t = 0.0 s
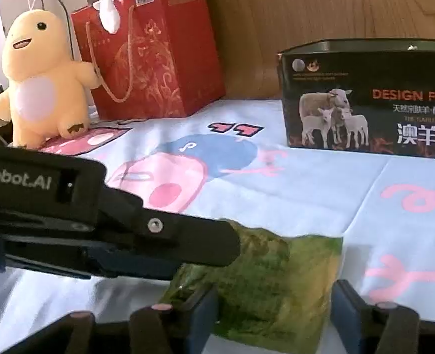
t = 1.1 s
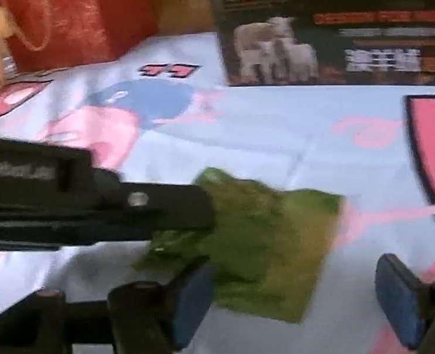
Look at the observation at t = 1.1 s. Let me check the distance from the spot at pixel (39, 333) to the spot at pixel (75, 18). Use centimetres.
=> 47.9 centimeters
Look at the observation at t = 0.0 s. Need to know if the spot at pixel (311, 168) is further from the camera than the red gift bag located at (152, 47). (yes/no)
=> no
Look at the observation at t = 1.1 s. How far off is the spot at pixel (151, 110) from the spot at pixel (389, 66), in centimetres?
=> 18.1 centimeters
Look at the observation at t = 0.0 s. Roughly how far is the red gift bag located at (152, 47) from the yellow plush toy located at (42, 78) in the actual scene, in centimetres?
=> 18.1 centimeters
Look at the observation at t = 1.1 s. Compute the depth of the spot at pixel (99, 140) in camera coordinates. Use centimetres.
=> 31.7 centimeters
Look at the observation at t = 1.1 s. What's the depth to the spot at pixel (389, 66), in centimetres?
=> 27.0 centimeters
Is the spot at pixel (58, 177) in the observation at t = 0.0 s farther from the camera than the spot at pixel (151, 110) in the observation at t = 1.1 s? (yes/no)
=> no
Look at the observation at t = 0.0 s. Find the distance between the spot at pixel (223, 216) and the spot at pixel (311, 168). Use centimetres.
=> 8.2 centimeters
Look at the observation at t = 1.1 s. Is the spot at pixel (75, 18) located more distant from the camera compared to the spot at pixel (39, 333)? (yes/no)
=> yes
